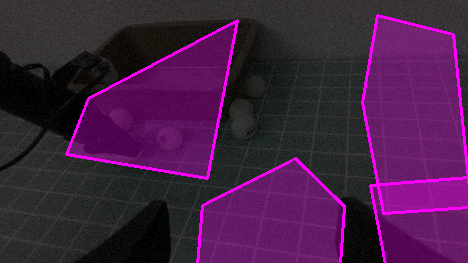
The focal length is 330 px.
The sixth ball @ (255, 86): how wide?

40 mm

